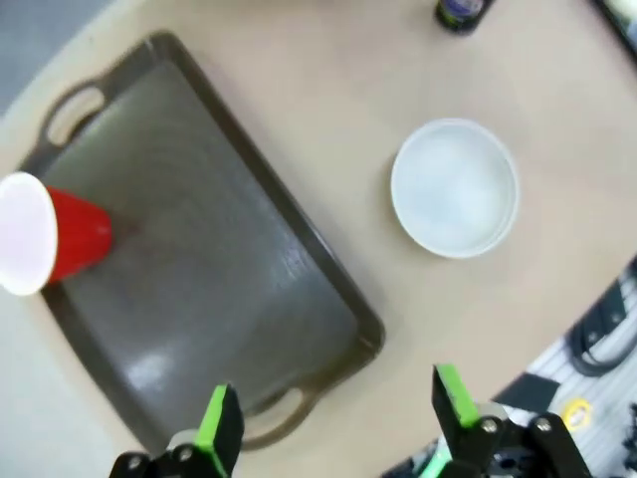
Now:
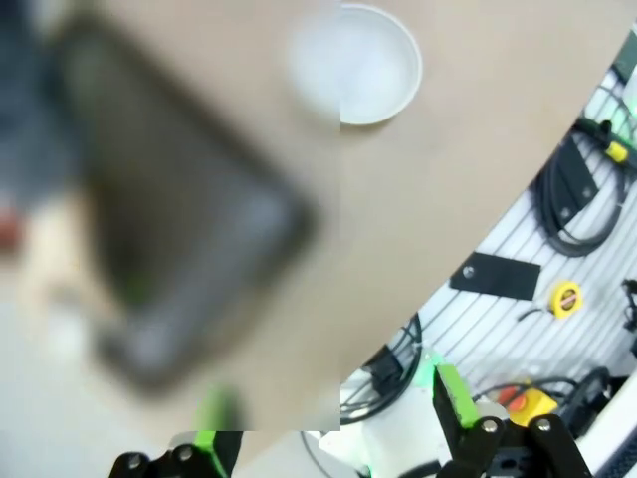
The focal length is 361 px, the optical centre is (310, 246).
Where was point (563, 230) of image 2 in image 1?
[587, 352]
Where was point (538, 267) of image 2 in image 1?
[557, 384]
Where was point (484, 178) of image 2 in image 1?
[538, 315]
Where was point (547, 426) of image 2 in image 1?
on the gripper
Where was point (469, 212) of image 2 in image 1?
[518, 345]
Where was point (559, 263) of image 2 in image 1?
[576, 381]
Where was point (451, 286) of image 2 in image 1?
hidden
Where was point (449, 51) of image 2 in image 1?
[535, 187]
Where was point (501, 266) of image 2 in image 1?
[524, 382]
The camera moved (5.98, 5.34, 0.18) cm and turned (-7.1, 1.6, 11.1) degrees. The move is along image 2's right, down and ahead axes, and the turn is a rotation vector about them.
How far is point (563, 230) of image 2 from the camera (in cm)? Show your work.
Same point in image 1: (587, 352)
Lens distortion: too large to triangulate
Estimated depth ~ 48.3 cm
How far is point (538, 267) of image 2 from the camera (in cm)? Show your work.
Same point in image 1: (557, 384)
Lens distortion: too large to triangulate
Estimated depth ~ 49.2 cm
